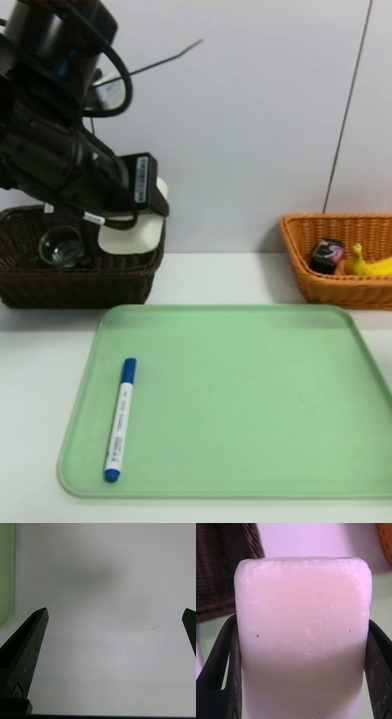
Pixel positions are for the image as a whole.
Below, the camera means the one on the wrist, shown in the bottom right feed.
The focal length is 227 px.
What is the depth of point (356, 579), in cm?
10.3
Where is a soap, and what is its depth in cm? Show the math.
Location: (303, 640)
Edge pixels: (239, 642), (366, 640)
Apparent size = √((366 - 239)² + (642 - 640)²) = 127 px
Real size ≈ 6.4 cm
Depth = focal length × real size / apparent size = 227 × 6.4 / 127 = 11.4 cm
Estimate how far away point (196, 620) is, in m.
0.23
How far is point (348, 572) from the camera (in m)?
0.10
